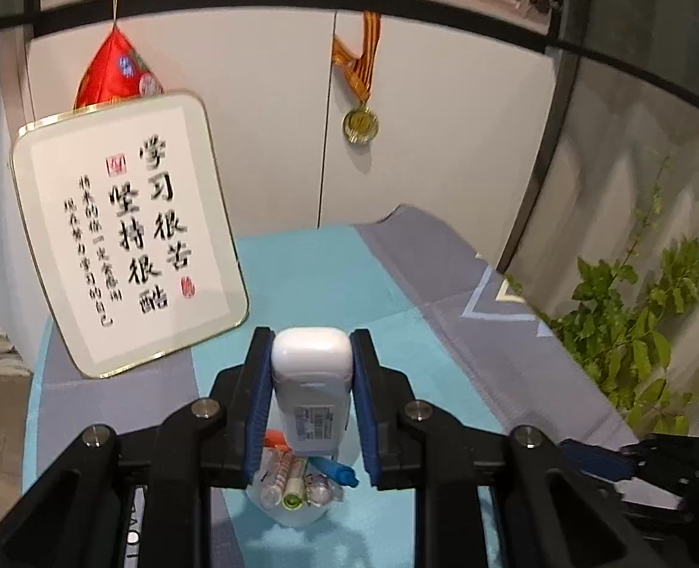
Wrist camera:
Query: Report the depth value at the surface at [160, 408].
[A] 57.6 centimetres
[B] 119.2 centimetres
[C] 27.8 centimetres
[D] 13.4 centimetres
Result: [C]
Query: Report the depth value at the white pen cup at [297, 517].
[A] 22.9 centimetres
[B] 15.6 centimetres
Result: [A]
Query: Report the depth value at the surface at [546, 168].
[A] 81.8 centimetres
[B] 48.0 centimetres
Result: [A]
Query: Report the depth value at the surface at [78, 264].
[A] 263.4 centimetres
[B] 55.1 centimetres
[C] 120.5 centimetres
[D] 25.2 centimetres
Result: [D]
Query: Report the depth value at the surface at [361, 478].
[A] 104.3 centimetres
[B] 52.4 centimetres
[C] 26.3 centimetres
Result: [C]
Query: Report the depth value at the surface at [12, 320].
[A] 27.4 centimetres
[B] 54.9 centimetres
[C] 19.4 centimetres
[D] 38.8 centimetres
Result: [B]
